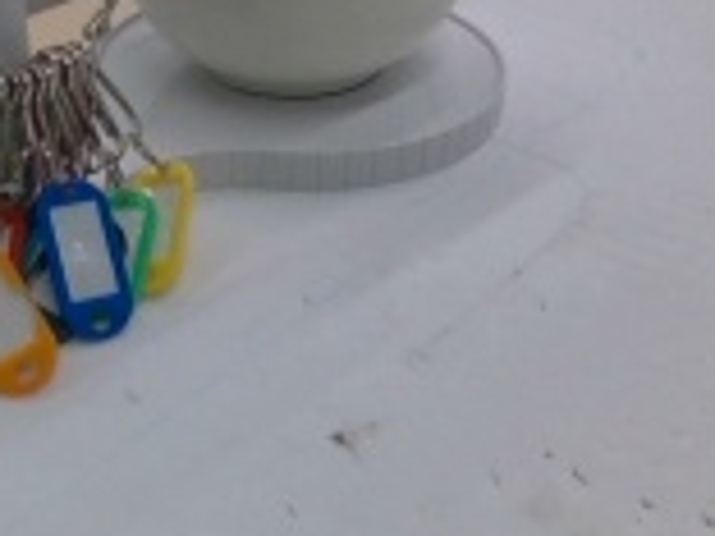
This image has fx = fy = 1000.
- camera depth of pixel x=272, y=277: 31.1 cm
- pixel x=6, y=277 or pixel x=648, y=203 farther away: pixel x=648, y=203
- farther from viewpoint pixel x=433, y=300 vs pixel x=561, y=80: pixel x=561, y=80
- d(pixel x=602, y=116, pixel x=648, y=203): 6.6 cm
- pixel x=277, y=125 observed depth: 36.4 cm
